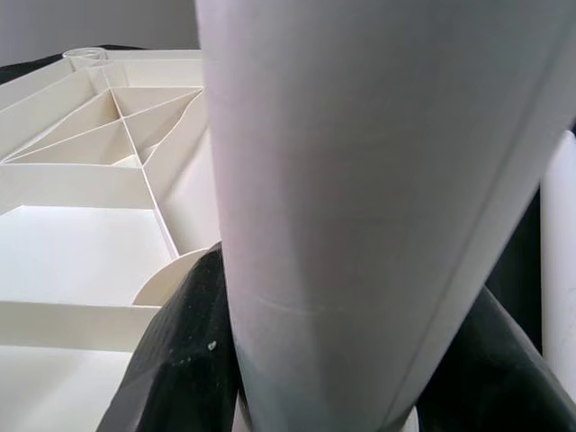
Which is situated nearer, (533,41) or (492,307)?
(533,41)

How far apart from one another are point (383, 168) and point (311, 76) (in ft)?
0.044

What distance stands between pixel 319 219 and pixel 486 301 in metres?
0.037

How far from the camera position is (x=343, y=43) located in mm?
37

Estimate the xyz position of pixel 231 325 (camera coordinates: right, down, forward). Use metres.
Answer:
(-0.010, 0.019, 0.061)

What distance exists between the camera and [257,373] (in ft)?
0.192

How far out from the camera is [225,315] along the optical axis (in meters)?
0.062

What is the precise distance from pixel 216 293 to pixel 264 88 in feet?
0.124

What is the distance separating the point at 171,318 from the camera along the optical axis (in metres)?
0.061

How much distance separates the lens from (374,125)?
0.134ft

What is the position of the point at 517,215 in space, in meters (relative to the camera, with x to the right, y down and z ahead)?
(0.034, 0.000, 0.054)

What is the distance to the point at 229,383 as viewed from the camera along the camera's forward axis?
6.2cm

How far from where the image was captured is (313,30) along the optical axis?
1.46 inches

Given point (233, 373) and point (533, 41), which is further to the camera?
point (233, 373)

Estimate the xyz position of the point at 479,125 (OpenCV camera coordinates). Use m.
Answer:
(0.022, -0.010, 0.041)

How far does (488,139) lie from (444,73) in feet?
0.033

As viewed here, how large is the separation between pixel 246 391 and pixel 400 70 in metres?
0.059

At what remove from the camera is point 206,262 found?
0.234ft

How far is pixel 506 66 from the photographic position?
0.125 ft

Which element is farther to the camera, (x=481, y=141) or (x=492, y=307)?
(x=492, y=307)
